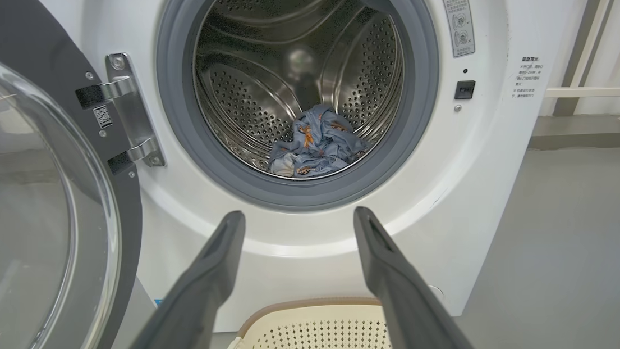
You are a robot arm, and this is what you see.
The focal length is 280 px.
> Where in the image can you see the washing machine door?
<15, 185>
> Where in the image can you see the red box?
no red box in view
